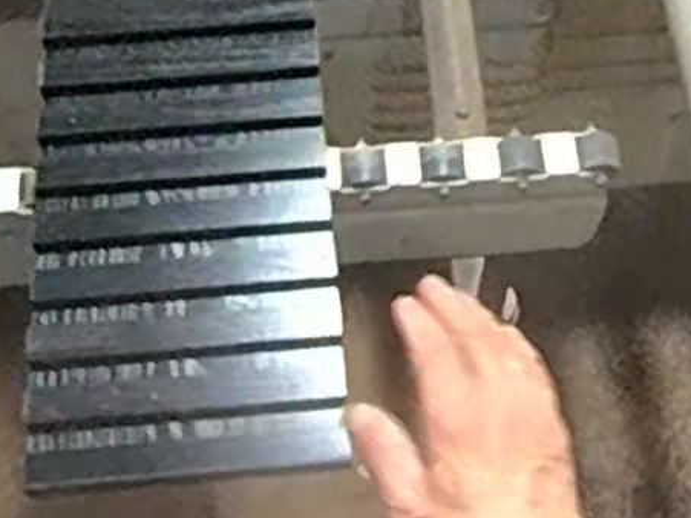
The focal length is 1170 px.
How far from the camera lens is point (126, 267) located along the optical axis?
69.2 centimetres

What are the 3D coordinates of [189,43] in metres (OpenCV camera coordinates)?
(-0.101, -0.140, 0.759)

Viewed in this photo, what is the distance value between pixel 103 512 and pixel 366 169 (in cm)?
96.9

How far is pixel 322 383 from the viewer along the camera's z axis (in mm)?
652

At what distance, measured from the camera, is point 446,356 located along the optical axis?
55.5 cm

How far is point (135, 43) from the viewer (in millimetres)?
762

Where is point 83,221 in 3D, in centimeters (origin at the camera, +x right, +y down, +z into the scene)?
(-15.6, -2.3, 70.3)

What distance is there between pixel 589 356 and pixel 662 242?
0.702ft

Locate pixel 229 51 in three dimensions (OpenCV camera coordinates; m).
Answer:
(-0.075, -0.134, 0.754)

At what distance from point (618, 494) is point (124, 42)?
3.451ft

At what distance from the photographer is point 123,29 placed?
76.5cm

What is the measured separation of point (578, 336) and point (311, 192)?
1018 millimetres

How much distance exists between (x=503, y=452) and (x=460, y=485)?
2.4 centimetres

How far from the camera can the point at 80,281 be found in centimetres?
68.7

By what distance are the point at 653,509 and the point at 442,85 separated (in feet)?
2.504

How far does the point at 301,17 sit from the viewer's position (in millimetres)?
756

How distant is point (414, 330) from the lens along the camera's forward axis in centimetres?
57.4

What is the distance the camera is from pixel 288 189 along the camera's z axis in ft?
2.352
